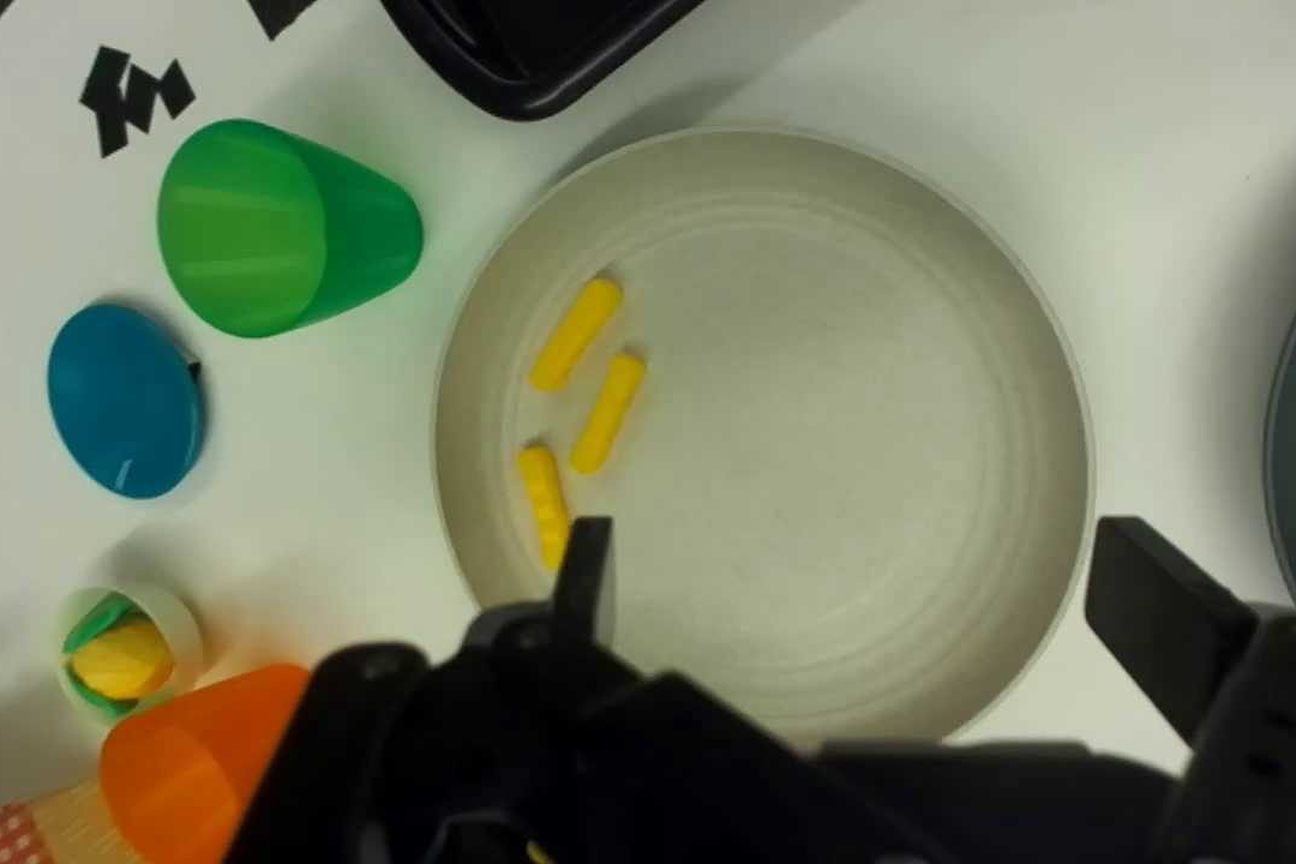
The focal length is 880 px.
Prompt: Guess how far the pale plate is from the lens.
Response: Approx. 339 mm.

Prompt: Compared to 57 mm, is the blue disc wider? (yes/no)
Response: Yes.

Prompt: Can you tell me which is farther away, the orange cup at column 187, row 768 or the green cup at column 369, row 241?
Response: The orange cup.

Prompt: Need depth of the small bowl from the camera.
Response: Approx. 437 mm.

